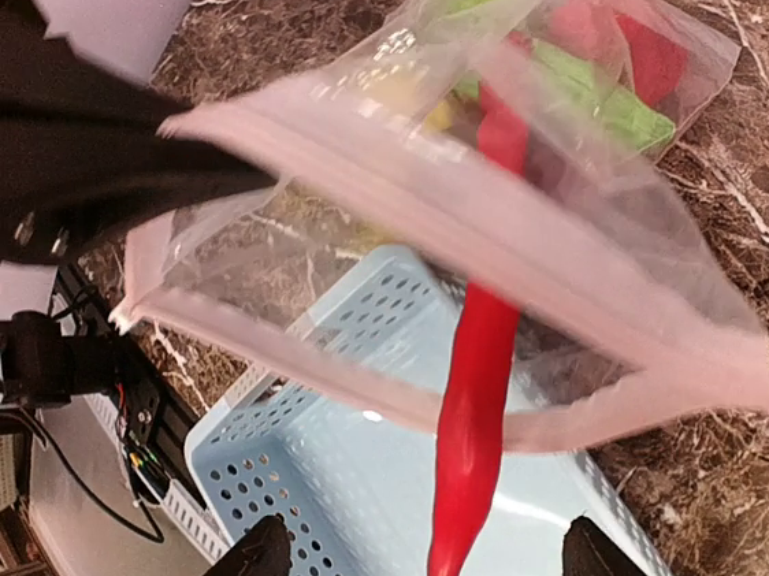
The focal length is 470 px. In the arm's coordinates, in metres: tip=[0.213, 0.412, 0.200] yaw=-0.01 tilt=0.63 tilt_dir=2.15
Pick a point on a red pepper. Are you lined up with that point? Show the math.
Red pepper: pixel (472, 411)
Going straight down, the gripper lands at: (482, 484)
Gap right in the picture ~ -0.002 m
Gap up in the picture ~ 0.024 m
Picture right, in the arm's axes = (cos(yaw), sin(yaw)) = (cos(-0.01), sin(-0.01)) = (1.000, -0.010)
Picture up, in the arm's axes = (-sin(yaw), cos(yaw)) = (0.010, 1.000)
Move = gap right * picture right + gap up * picture up = -0.002 * (1.000, -0.010) + 0.024 * (0.010, 1.000) = (-0.002, 0.024) m
Goal = tip + move = (0.213, 0.412) + (-0.002, 0.024) = (0.211, 0.436) m
Length of the move = sqrt((-0.002)**2 + 0.024**2) = 0.024 m
Lined up (within 0.02 m)? 0.024 >= 0.02, so no
